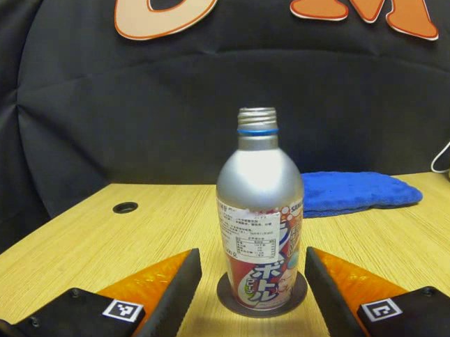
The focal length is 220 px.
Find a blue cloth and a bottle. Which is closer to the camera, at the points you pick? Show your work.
Blue cloth: at (340, 192), depth ≈ 32.3 cm
Bottle: at (259, 179), depth ≈ 11.8 cm
Comparison: 11.8 < 32.3
Closer: bottle
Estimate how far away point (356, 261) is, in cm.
19.9
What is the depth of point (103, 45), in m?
0.348
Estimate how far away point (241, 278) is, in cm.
13.7
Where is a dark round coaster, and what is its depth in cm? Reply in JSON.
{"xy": [225, 291], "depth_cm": 17.1}
